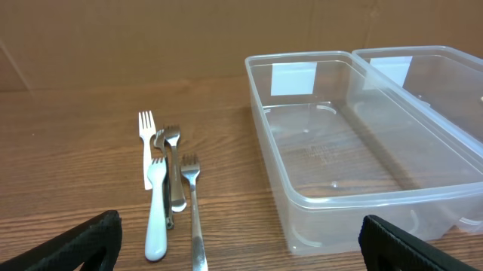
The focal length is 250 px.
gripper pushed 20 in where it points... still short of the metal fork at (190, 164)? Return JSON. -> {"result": false}
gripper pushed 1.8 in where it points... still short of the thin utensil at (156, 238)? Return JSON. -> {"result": true}
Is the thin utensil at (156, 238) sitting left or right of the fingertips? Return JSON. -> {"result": "left"}
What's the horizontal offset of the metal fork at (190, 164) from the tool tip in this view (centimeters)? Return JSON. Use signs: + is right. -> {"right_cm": -7.2}
